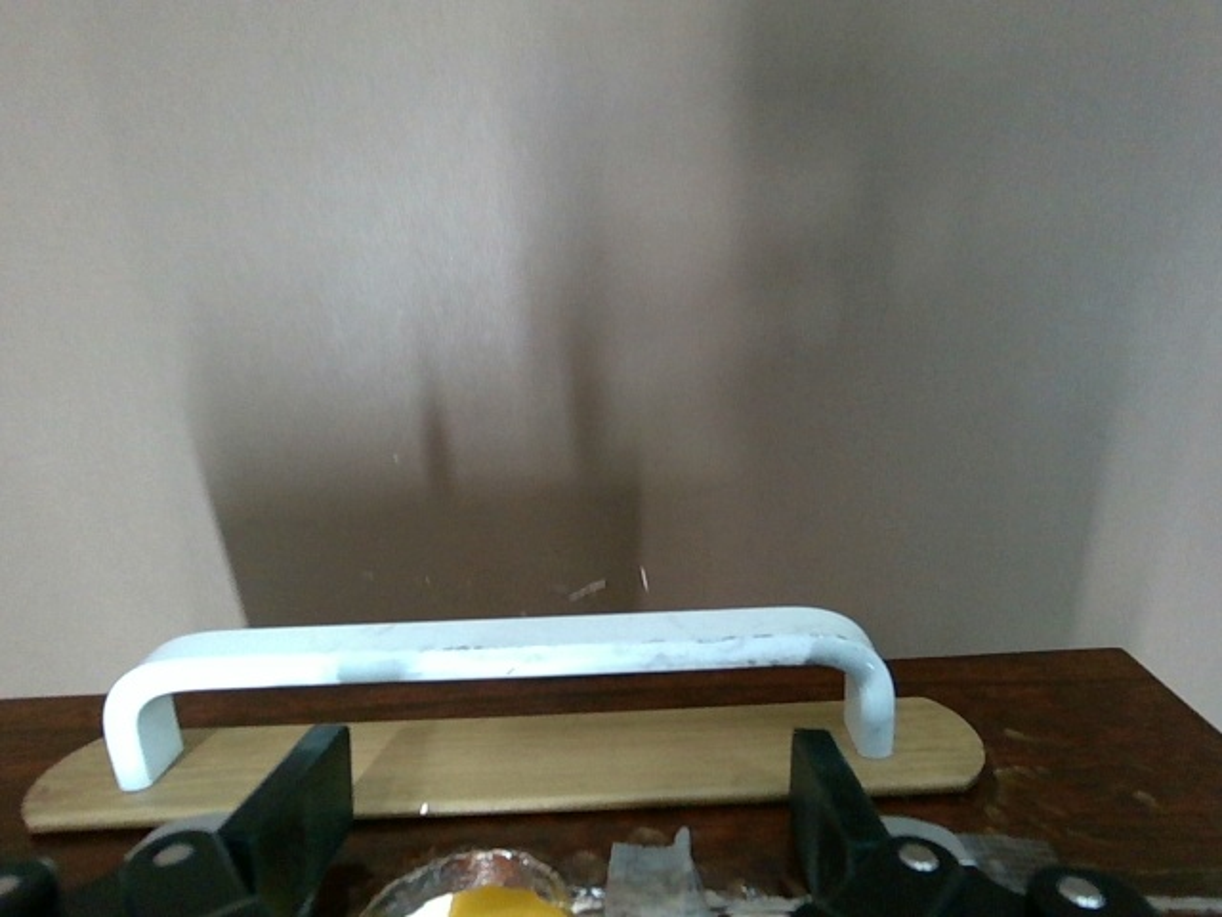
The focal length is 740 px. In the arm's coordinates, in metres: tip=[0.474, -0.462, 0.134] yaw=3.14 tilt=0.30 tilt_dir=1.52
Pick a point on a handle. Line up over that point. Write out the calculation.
Handle: at (499, 652)
Going straight down, the gripper lands at: (595, 486)
Gap right in the picture ≈ -0.014 m
Gap up in the picture ≈ 0.024 m (measured parallel to the ground, though from here the point appears below the landing spot)
Picture right, in the arm's axes = (cos(yaw), sin(yaw)) = (cos(3.14), sin(3.14)) = (-1.000, 0.002)
Picture up, in the arm's axes = (-sin(yaw), cos(yaw)) = (-0.002, -1.000)
Move = gap right × picture right + gap up × picture up = -0.014 × (-1.000, 0.002) + 0.024 × (-0.002, -1.000) = (0.014, -0.024) m
New position = tip + move = (0.474, -0.462) + (0.014, -0.024) = (0.488, -0.486) m
Length of the move = √(0.014² + (-0.024)²) = 0.028 m
Lined up before the move (within 0.02 m)? 0.028 ≥ 0.02, so no
